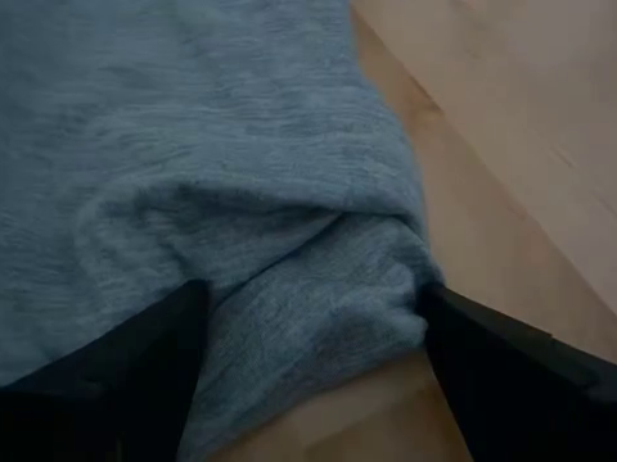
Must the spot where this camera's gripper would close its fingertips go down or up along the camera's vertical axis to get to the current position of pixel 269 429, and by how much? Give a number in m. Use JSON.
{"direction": "down", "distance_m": 0.028}

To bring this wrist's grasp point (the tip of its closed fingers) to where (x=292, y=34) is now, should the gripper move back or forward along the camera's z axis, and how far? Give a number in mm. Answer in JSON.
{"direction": "forward", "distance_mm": 37}

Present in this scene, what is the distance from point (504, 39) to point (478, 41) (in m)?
0.011

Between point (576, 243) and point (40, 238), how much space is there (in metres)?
0.155

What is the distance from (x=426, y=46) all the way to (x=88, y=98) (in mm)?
124

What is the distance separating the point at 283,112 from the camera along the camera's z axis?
0.429ft

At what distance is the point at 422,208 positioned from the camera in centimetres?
11.7

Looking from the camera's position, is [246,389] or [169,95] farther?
[169,95]

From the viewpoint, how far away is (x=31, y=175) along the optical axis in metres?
0.124

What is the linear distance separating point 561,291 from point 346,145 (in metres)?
0.071

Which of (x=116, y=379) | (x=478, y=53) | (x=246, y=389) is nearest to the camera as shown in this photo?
(x=116, y=379)

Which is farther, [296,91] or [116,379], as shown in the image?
[296,91]

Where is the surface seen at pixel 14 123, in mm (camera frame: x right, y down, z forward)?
(-98, -36, 133)

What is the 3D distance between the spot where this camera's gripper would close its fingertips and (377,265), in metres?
0.018

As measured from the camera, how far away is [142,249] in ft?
0.367

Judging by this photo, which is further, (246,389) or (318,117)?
(318,117)

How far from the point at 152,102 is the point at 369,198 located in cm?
8.0

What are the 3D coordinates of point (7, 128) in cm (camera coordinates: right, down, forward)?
(-10.0, -3.4, 13.1)

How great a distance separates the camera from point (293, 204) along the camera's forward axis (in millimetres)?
113

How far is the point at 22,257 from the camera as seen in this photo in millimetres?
113

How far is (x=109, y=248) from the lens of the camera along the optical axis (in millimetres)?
111

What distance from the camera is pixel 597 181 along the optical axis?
5.29 inches

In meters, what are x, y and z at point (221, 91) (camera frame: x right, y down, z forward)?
(-0.029, -0.047, 0.138)

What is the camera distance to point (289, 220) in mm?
115

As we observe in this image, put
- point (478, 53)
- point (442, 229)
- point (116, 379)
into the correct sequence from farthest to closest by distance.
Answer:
point (478, 53) > point (442, 229) > point (116, 379)

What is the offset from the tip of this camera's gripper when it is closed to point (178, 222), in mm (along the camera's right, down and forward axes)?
(-40, -22, 5)

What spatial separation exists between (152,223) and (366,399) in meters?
0.073
